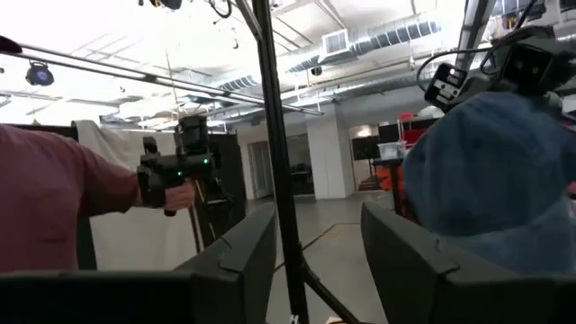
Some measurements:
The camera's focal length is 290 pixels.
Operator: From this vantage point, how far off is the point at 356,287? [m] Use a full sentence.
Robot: In camera coordinates, the point at 356,287 has a depth of 2.87m.
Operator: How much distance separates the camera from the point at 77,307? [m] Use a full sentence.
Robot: The estimated depth of the point at 77,307 from the camera is 0.04m.
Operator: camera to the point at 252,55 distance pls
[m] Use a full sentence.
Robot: Judging by eye, the point at 252,55 is 4.28m from the camera.
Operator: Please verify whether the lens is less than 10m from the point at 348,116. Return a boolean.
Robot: True
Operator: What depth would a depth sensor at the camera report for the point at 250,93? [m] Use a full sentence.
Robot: The distance between the lens and the point at 250,93 is 5.31m.
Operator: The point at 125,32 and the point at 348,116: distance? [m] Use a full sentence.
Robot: The point at 125,32 and the point at 348,116 are 3.94m apart.
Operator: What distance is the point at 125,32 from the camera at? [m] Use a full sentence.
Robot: The distance between the camera and the point at 125,32 comes out to 3.31m.
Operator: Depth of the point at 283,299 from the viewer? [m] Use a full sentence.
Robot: The point at 283,299 lies at roughly 2.89m from the camera.
